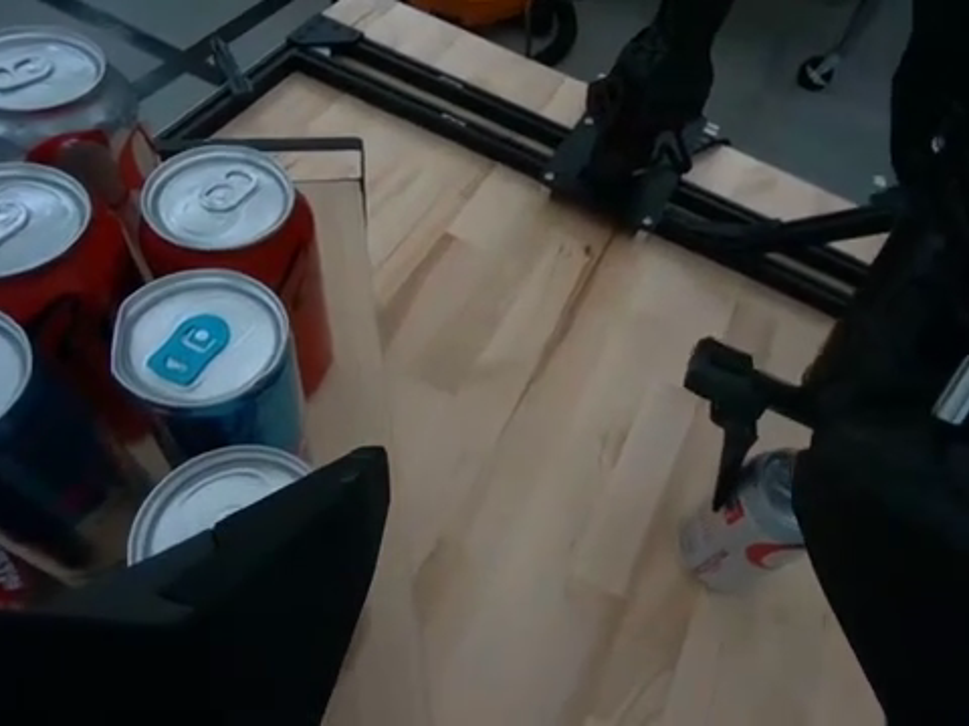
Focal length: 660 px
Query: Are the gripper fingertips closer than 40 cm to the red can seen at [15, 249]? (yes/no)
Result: Yes.
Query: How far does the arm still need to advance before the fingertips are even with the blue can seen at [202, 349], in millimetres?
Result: 95 mm ahead.
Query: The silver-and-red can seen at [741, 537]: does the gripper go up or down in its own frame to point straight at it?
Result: Move the gripper down.
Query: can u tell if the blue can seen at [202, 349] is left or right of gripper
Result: Left, I think.
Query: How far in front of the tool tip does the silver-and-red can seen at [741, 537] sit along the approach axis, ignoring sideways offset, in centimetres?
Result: Roughly 26 cm ahead of the tips.
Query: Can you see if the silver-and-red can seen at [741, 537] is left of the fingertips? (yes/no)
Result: No.
